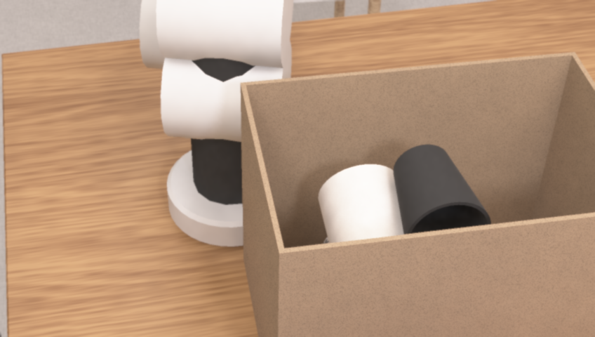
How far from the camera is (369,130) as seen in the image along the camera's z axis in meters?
0.926

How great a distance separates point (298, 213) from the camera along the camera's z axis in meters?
0.980

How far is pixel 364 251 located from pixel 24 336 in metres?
0.372

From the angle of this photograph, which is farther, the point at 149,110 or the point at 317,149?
the point at 149,110

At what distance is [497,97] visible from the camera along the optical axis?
3.040 ft

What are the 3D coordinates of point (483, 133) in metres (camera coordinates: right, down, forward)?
(0.173, -0.033, 0.953)

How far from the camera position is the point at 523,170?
3.268 ft

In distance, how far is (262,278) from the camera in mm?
858

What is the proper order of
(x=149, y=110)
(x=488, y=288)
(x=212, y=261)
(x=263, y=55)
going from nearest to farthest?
(x=488, y=288), (x=263, y=55), (x=212, y=261), (x=149, y=110)

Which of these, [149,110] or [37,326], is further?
[149,110]

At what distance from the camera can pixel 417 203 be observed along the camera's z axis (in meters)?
0.803

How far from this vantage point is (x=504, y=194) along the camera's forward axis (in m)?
1.015

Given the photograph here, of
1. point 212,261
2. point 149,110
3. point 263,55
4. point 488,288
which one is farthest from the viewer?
point 149,110

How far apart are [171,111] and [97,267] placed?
7.19 inches

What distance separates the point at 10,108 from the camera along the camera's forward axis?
1184 mm

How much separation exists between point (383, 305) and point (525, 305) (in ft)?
0.393

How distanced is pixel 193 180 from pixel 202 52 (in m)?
0.185

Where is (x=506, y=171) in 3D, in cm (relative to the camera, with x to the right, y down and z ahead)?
(20.3, 0.3, 99.3)

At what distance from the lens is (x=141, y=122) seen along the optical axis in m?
1.170

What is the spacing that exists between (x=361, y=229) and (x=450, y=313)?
0.098 metres

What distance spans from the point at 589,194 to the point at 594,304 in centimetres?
11.5

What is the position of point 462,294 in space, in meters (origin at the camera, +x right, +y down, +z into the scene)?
(0.127, 0.097, 0.791)
